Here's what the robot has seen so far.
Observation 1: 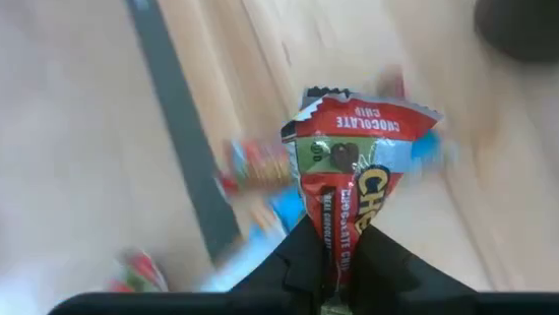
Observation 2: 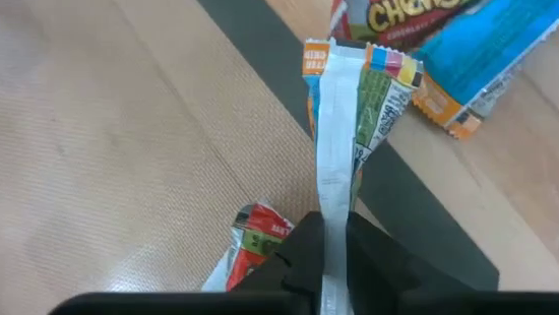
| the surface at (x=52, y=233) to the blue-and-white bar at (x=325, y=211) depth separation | 9.1 cm |
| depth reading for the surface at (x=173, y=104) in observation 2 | 16.9 cm |
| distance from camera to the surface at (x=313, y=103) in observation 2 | 10.9 cm |
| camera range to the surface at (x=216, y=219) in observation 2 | 16.2 cm |
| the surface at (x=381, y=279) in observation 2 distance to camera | 6.4 cm |
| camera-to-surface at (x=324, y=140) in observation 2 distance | 10.4 cm |
